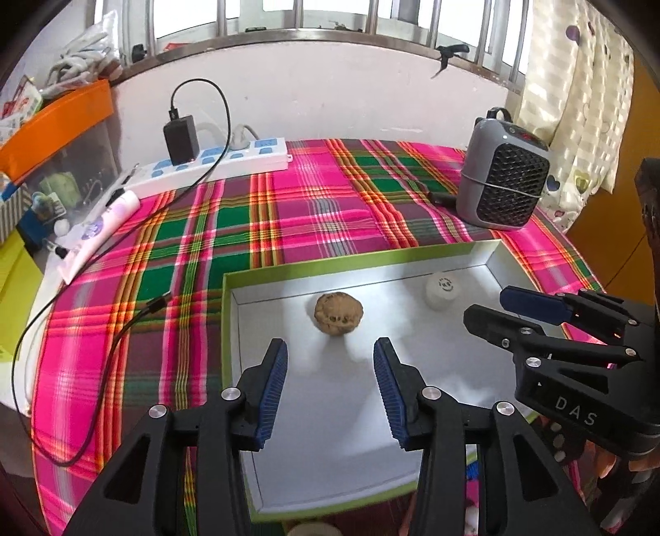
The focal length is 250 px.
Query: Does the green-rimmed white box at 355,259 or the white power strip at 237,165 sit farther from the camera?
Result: The white power strip.
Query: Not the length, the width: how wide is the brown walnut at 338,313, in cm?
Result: About 3.1 centimetres.
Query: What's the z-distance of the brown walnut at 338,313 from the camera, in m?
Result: About 0.157 metres.
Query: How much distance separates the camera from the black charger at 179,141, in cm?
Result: About 26.4 centimetres.
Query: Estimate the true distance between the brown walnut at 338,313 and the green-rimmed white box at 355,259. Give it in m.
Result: About 0.041 metres.
